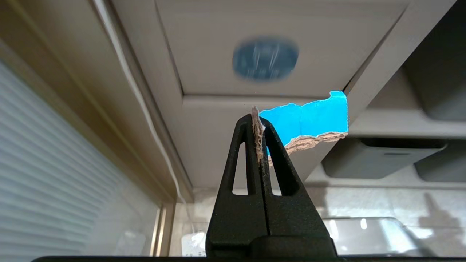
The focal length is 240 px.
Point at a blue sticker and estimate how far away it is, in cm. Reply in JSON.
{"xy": [266, 55], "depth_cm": 35.7}
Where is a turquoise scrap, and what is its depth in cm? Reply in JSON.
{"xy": [314, 118], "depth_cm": 13.5}
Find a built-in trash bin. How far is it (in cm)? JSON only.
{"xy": [361, 157], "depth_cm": 70.5}
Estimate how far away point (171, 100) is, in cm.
44.7
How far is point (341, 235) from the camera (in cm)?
61.9
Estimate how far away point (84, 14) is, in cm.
24.4
